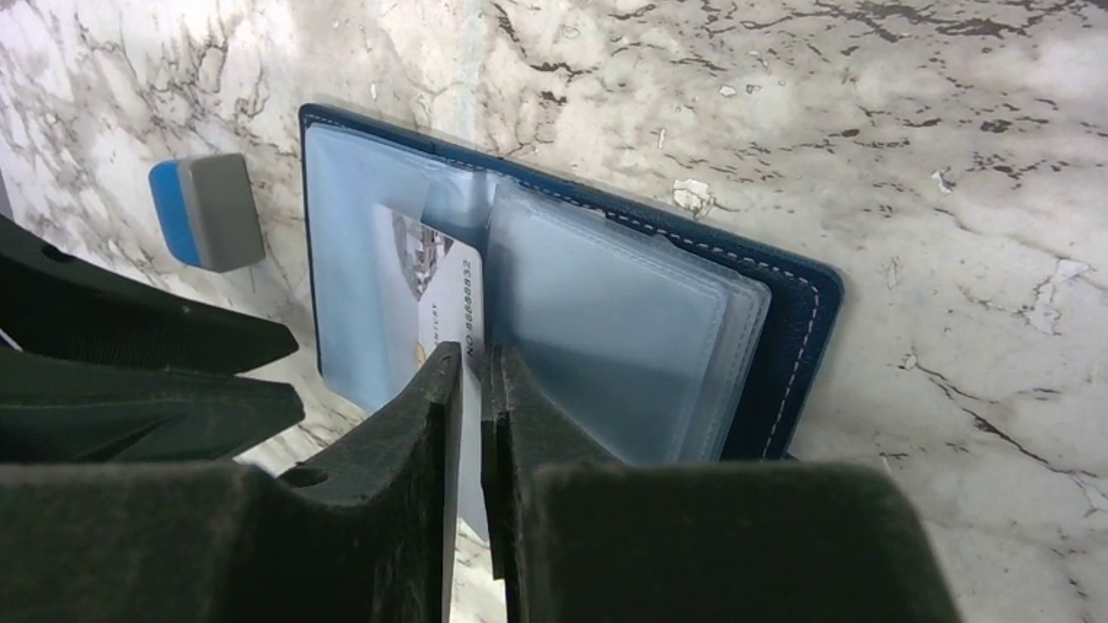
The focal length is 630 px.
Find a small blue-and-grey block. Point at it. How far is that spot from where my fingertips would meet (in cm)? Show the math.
Where the fingertips would meet: pixel (475, 356), depth ≈ 14.9 cm
Small blue-and-grey block: pixel (202, 186), depth ≈ 22.8 cm
Ahead = object depth - fingertip depth = 22.8 - 14.9 = 7.9 cm
Right of the fingertips ≈ -10.3 cm
Down from the fingertips ≈ -5.2 cm
Straight-line distance = √(ahead² + right² + down²) = √(7.9² + (-10.3)² + (-5.2)²) = 14.0 cm
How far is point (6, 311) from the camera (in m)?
0.189
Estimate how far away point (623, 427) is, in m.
0.139
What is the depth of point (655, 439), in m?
0.135
